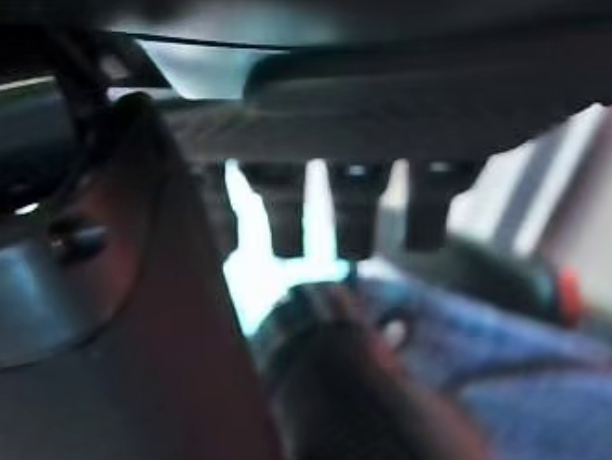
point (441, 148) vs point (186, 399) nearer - point (186, 399)
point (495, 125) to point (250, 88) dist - 32 millimeters
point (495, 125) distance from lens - 76 millimeters
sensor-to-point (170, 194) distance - 65 millimeters
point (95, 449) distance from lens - 59 millimeters
